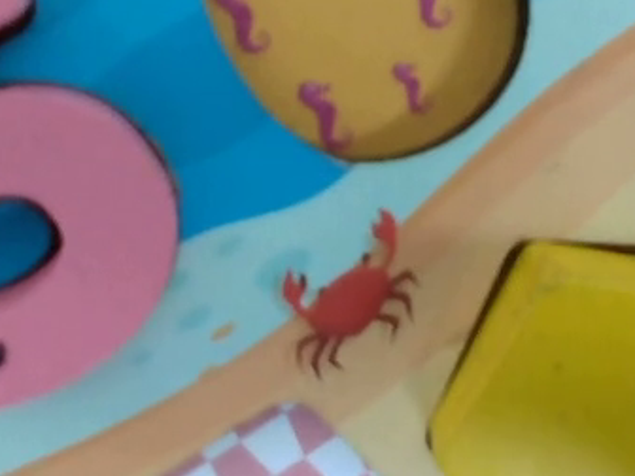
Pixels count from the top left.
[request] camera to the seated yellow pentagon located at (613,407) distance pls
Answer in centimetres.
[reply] 10.9 centimeters.
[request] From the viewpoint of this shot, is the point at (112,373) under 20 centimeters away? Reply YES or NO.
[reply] YES.
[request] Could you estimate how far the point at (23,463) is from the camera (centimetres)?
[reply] 11.3 centimeters.
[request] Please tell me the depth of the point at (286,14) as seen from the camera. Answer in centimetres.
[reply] 11.2 centimeters.
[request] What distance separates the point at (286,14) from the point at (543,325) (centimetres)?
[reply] 3.9 centimeters.
